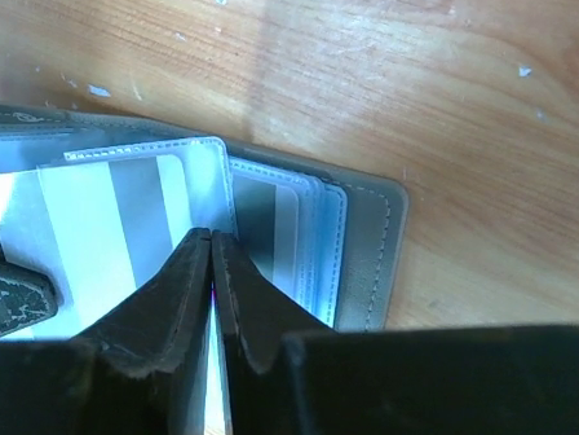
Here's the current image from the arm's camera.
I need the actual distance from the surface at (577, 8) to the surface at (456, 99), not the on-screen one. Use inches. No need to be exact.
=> 1 inch
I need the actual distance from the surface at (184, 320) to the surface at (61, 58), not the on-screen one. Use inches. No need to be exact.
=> 4 inches
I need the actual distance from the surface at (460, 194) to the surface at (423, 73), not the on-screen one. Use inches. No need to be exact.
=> 1 inch
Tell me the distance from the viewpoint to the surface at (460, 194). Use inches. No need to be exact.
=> 5 inches
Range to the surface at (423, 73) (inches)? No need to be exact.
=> 5 inches
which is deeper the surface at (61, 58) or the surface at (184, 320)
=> The surface at (61, 58)
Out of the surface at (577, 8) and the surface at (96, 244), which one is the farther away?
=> The surface at (96, 244)
